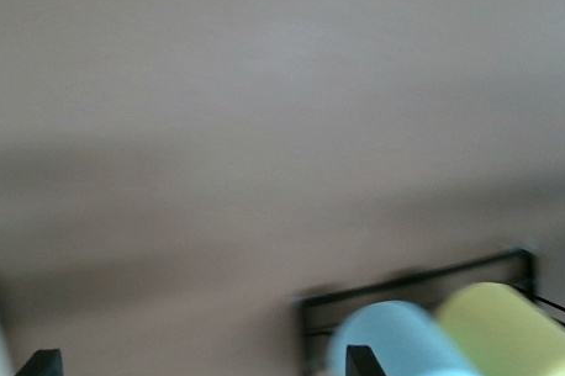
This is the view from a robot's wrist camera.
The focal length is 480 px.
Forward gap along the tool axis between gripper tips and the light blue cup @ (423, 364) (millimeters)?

93

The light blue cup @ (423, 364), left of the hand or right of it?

right

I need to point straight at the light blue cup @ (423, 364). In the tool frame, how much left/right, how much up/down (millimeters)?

right 113, then down 50

